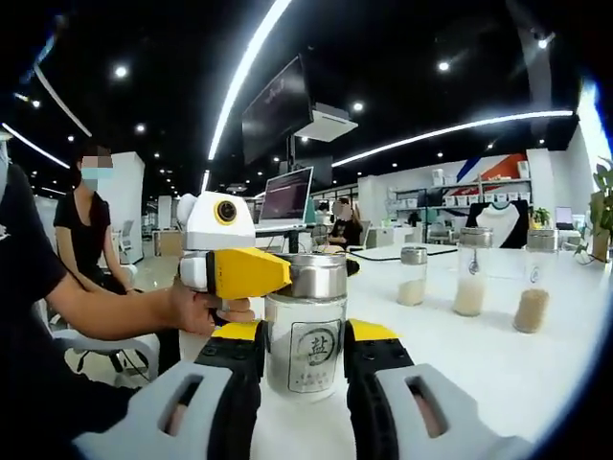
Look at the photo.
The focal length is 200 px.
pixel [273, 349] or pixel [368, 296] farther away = pixel [368, 296]
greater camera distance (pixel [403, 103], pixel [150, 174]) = pixel [150, 174]
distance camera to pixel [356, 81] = 7.8 feet
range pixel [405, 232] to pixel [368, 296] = 11.9 feet
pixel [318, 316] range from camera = 0.3 feet
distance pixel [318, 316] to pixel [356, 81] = 10.8 feet
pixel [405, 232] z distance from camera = 11.4 feet
